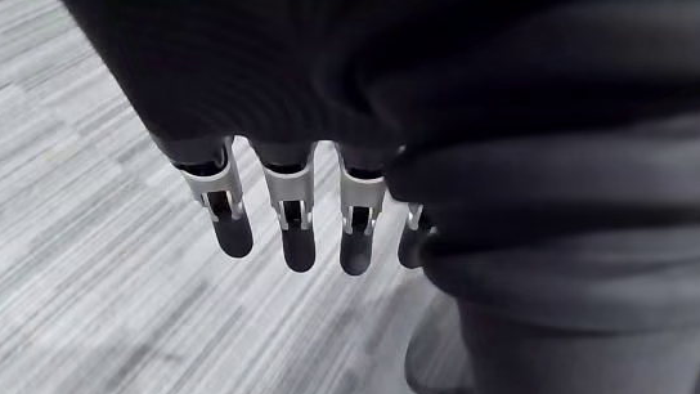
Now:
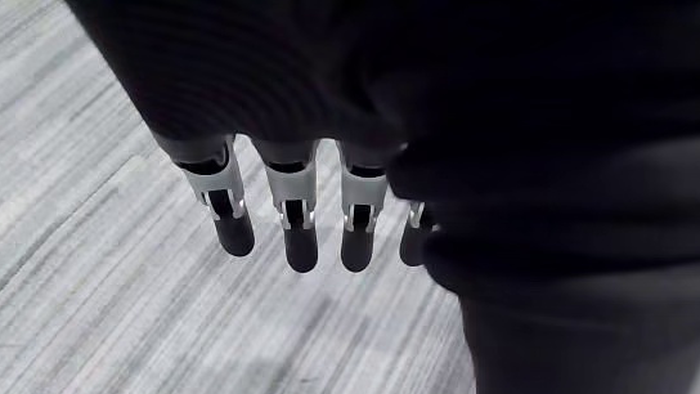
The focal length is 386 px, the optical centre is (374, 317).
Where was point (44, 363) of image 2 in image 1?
out of view
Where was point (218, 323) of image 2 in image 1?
[81, 287]
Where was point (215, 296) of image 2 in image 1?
[83, 259]
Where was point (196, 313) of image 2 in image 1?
[57, 272]
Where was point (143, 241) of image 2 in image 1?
[5, 183]
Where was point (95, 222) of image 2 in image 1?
out of view
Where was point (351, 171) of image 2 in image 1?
on the gripper
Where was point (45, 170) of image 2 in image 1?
out of view
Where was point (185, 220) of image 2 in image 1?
[61, 172]
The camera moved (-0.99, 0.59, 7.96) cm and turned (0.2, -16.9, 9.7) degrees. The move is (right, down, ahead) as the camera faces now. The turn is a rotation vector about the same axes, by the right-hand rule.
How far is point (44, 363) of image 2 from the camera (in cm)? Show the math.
Same point in image 1: out of view, so can't triangulate
Depth by eye: about 51.0 cm
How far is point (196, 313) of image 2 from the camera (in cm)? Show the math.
Same point in image 1: (57, 272)
Lens distortion: small
With the camera's turn undone = (57, 272) rotated by (-0.2, 16.9, -9.7) degrees = (212, 317)
Disparity in x = 212 - 196 = 16 px
Pixels from centre = 212 - 374 = -162 px
Depth = (focal length * move right - pixels from centre * move ahead) / disparity = (386 * (-0.99) - (-162) * 7.96) / 16 = (-382.14 - (-1289.52)) / 16 = 907.38 / 16 = 56.7 cm
